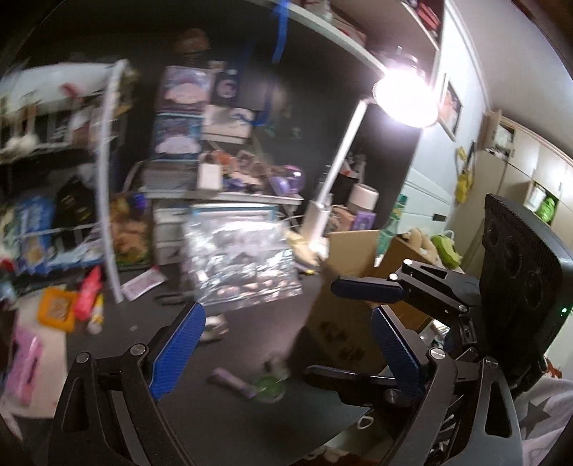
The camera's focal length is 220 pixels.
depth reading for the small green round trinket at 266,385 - 24.2 centimeters
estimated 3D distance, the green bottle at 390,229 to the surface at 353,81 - 45.6 centimeters
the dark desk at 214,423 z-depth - 17.8 centimeters
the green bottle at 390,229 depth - 56.9 centimeters
